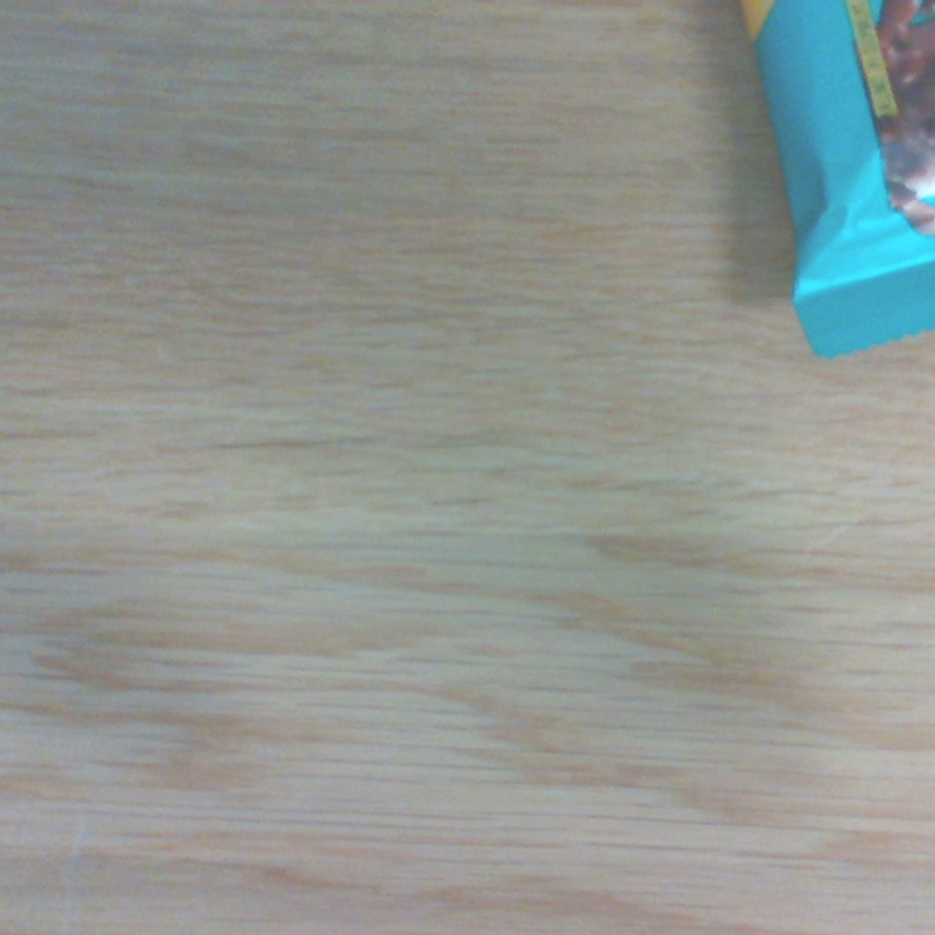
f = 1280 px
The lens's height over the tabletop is 21 cm.
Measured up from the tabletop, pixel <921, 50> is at 2 cm.
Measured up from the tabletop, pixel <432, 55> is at 0 cm.
